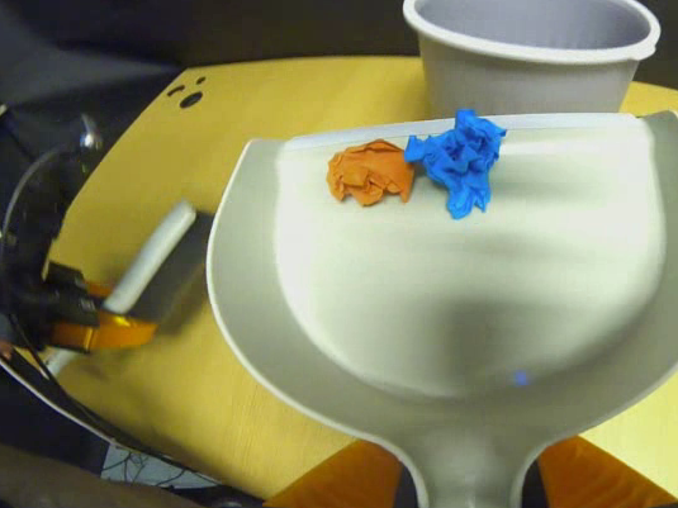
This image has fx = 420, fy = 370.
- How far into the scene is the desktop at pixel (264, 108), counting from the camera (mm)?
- 670 mm
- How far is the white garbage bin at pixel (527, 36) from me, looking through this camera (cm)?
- 37.9 cm
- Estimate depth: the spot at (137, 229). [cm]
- 58.5 cm
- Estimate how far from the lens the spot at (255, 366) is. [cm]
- 14.0 cm
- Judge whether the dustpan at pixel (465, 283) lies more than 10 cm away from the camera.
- yes
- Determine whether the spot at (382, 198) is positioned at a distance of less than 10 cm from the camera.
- no
